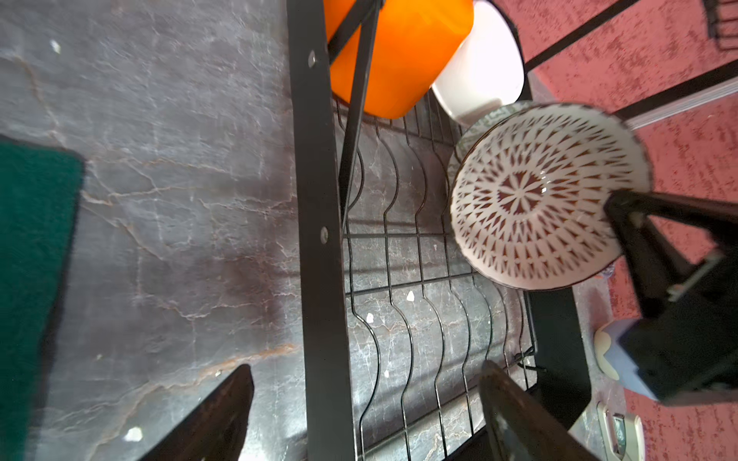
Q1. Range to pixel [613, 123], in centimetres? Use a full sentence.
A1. The z-distance from the camera to pixel [613, 123] is 15.3 cm.

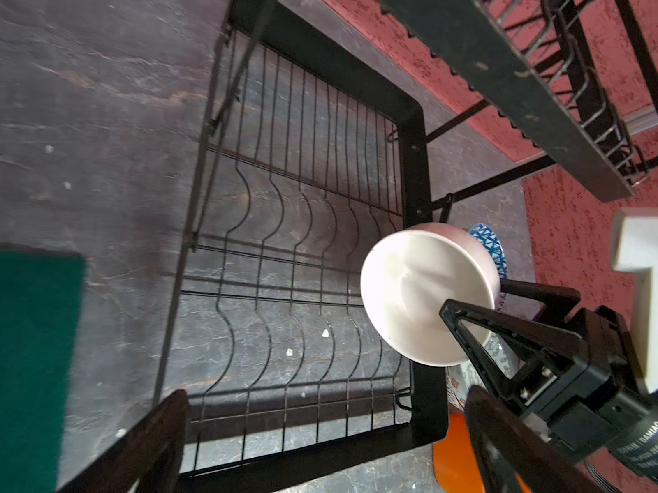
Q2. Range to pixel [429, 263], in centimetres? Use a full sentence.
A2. The z-distance from the camera to pixel [429, 263] is 23.8 cm.

